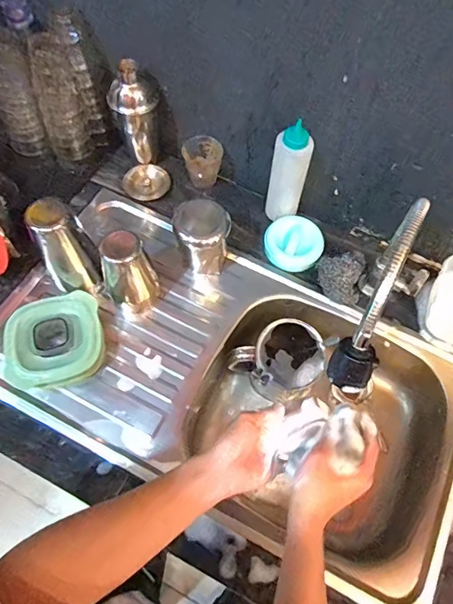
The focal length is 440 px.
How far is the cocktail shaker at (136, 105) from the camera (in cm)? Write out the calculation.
Edge pixels: (137, 63), (136, 160)
True size ~ 17.4 cm
Apparent size = sqrt((137 - 136)**2 + (160 - 63)**2) = 97 px
Distance from the camera = focal length * true size / apparent size = 440 * 17.4 / 97 = 78.9 cm
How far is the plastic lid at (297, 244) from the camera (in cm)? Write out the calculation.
Edge pixels: (263, 244), (324, 244)
True size ~ 11.0 cm
Apparent size = 324 - 263 = 61 px
Distance from the camera = focal length * true size / apparent size = 440 * 11.0 / 61 = 79.3 cm
